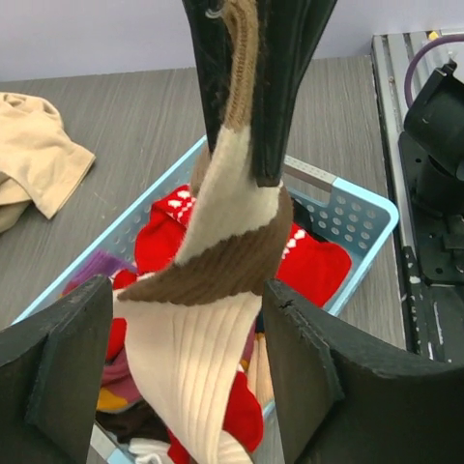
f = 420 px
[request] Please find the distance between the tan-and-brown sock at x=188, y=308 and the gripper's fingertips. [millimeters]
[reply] 24 mm
